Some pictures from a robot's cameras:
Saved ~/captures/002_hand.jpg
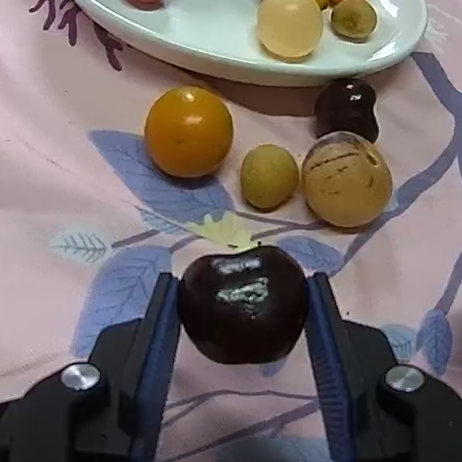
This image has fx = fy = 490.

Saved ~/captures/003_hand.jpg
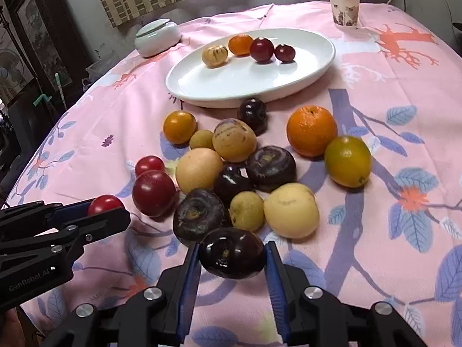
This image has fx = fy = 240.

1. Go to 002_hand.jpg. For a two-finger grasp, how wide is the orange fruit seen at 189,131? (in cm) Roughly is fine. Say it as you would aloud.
Four centimetres.
